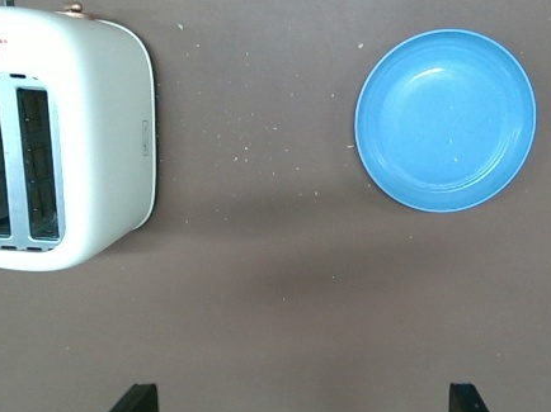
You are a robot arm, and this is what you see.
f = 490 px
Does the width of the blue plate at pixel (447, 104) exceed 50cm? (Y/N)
N.
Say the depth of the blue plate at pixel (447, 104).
54.9cm.
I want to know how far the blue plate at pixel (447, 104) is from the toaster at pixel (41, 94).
39.8cm.
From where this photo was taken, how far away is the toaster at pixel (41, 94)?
41.1cm.
